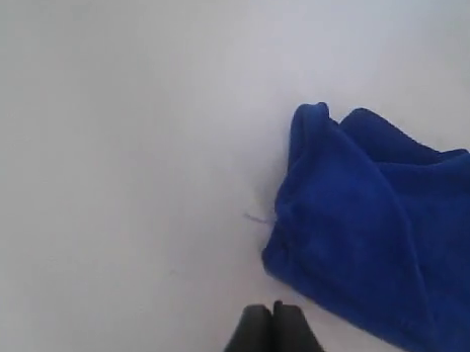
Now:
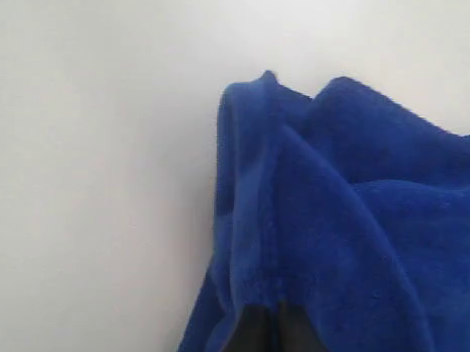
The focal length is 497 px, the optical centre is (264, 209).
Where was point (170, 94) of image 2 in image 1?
[257, 112]
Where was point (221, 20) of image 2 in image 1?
[285, 74]
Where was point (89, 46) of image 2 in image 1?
[212, 83]
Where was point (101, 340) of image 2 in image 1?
[224, 235]
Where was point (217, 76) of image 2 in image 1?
[284, 104]
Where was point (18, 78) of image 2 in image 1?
[176, 97]
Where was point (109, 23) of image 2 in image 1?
[223, 72]
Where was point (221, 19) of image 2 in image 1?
[285, 73]
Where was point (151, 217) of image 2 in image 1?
[248, 177]
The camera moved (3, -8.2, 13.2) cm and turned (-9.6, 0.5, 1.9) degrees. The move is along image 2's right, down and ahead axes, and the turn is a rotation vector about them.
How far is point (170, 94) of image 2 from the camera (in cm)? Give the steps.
Match in image 1: (257, 112)
Lens distortion: small
Corrected for the turn = (257, 112) rotated by (9.6, -0.5, -1.9) degrees = (247, 22)
Disparity in x = 247 − 170 = 77 px
Pixels from centre = 247 − 264 = -17 px
Depth = (focal length × move right − pixels from centre × move ahead) / disparity = (497 × 3 − (-17) × 13.2) / 77 = (1491 − (-224.4)) / 77 = 1715.4 / 77 = 22.3 cm
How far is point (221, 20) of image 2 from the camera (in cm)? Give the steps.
Match in image 1: (285, 74)
Lens distortion: small
Corrected for the turn = (285, 74) rotated by (9.6, -0.5, -1.9) degrees = (276, -21)
Disparity in x = 276 − 221 = 55 px
Pixels from centre = 276 − 264 = 12 px
Depth = (focal length × move right − pixels from centre × move ahead) / disparity = (497 × 3 − 12 × 13.2) / 55 = (1491 − 158.4) / 55 = 1332.6 / 55 = 24.2 cm
